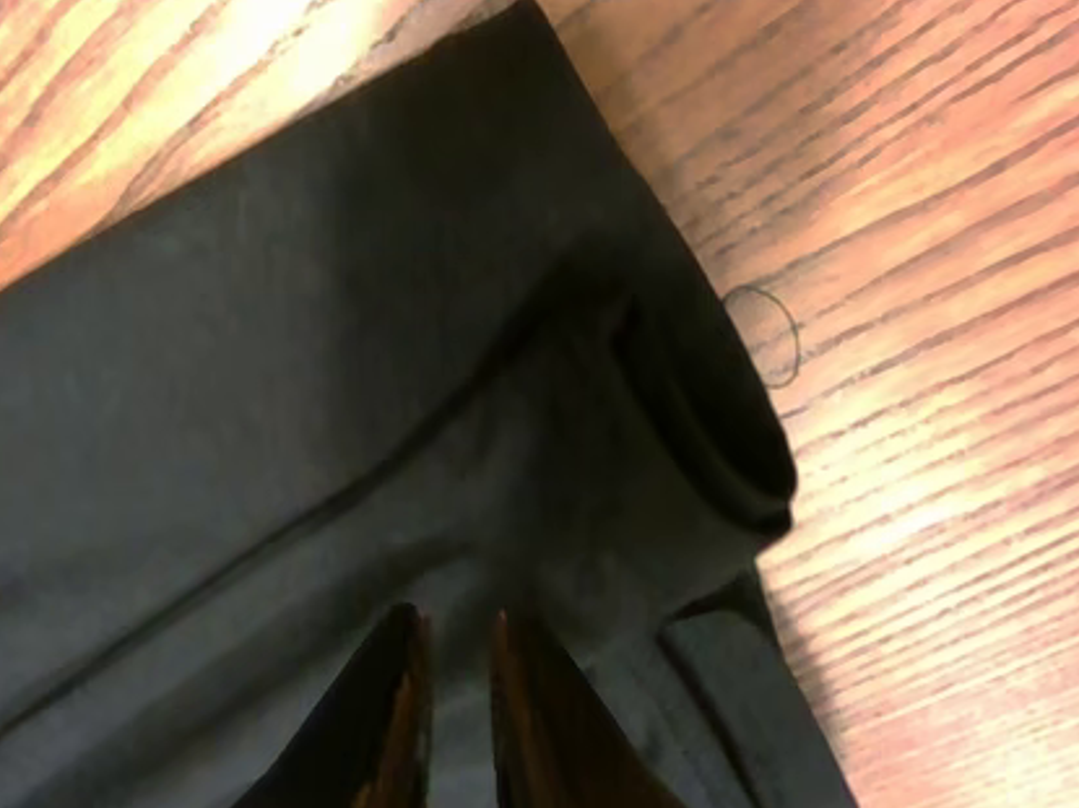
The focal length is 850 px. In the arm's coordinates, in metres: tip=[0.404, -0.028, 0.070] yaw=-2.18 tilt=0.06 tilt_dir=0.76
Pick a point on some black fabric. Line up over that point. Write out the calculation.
Black fabric: at (370, 385)
Spot straight below the gripper: (482, 367)
Gap right in the picture ~ -0.022 m
Gap up in the picture ~ -0.004 m
Picture right, in the arm's axes = (cos(yaw), sin(yaw)) = (cos(-2.18), sin(-2.18)) = (-0.572, -0.820)
Picture up, in the arm's axes = (-sin(yaw), cos(yaw)) = (0.820, -0.572)
Move = gap right * picture right + gap up * picture up = -0.022 * (-0.572, -0.820) + (-0.004) * (0.820, -0.572) = (0.009, 0.020) m
Goal = tip + move = (0.404, -0.028) + (0.009, 0.020) = (0.413, -0.008) m
Length of the move = sqrt(0.009**2 + 0.020**2) = 0.022 m
Lined up already (within 0.02 m)? 0.022 >= 0.02, so no
